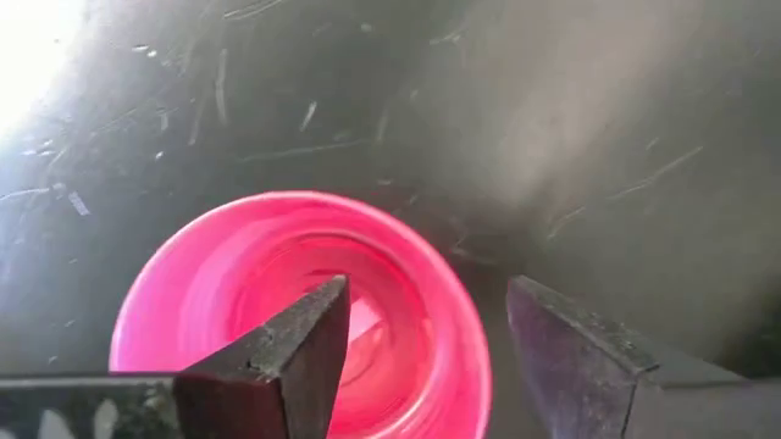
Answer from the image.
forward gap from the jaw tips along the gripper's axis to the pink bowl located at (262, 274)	48 millimetres
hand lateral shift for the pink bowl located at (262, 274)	left by 64 millimetres
